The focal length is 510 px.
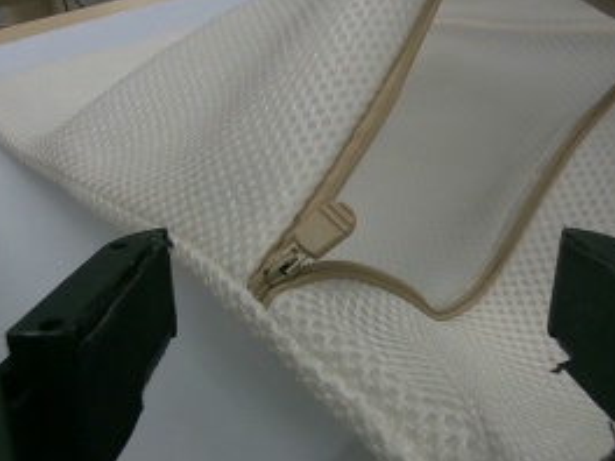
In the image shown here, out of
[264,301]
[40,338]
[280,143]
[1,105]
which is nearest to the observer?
[40,338]

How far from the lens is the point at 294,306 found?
0.120 meters

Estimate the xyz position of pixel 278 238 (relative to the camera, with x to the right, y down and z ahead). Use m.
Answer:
(-0.007, 0.002, 0.130)

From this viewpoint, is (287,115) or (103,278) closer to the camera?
(103,278)

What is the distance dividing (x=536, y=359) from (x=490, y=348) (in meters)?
0.016

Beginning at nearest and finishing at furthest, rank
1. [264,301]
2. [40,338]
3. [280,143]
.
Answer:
1. [40,338]
2. [264,301]
3. [280,143]

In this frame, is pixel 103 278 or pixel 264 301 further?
pixel 264 301

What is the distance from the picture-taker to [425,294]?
0.203m

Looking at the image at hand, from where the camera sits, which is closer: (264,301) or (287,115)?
(264,301)

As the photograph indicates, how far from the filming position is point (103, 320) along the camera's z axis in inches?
2.80

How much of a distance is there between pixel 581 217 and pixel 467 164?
8.1cm

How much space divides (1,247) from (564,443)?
8.98 inches

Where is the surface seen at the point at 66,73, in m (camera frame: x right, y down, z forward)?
(-0.163, -0.107, 0.344)

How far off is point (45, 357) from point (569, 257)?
0.079 metres

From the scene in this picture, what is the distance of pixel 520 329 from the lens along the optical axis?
0.567 feet

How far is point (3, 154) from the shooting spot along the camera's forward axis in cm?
27.8

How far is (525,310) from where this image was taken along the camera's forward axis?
0.584ft

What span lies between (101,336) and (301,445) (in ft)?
0.364

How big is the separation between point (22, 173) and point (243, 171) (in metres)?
0.171

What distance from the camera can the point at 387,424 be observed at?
0.102 meters

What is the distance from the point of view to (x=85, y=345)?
0.066 metres

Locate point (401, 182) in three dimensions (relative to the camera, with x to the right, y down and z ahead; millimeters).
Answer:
(49, -25, 258)

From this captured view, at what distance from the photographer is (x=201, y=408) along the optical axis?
0.565 feet
